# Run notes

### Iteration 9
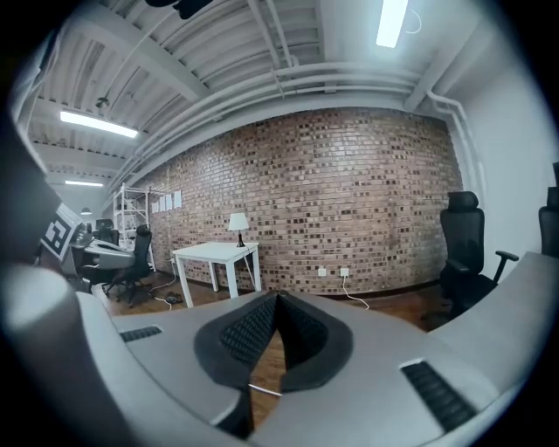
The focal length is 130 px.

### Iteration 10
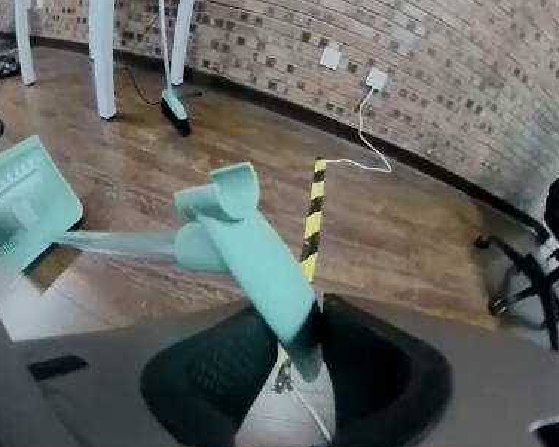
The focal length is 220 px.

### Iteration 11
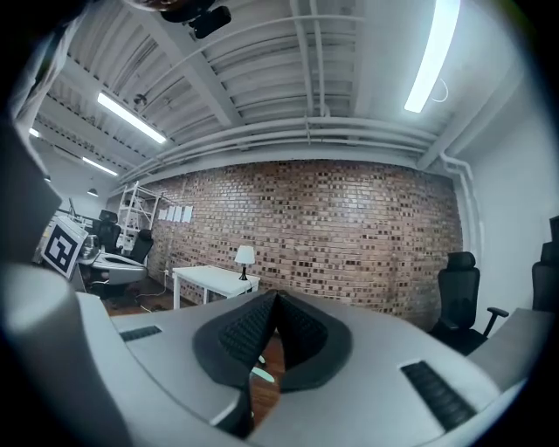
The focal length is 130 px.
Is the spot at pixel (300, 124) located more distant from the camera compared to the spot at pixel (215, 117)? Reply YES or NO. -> NO
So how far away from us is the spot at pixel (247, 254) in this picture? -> approx. 1.26m
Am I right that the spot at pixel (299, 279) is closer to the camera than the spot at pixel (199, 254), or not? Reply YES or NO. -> YES
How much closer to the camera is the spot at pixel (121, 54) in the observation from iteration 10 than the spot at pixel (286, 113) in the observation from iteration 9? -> 0.36m
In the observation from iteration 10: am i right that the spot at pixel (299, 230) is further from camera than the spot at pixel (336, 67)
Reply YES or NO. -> NO
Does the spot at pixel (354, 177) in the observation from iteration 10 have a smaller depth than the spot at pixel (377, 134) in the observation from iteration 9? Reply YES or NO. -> YES
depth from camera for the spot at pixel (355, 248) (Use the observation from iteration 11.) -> approx. 1.27m
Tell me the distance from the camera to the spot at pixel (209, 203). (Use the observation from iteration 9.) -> approx. 1.66m
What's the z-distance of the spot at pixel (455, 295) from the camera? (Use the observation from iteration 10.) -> approx. 0.63m
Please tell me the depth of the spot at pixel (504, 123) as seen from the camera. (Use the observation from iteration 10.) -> approx. 0.80m
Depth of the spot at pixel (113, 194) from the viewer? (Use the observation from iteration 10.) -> approx. 0.53m
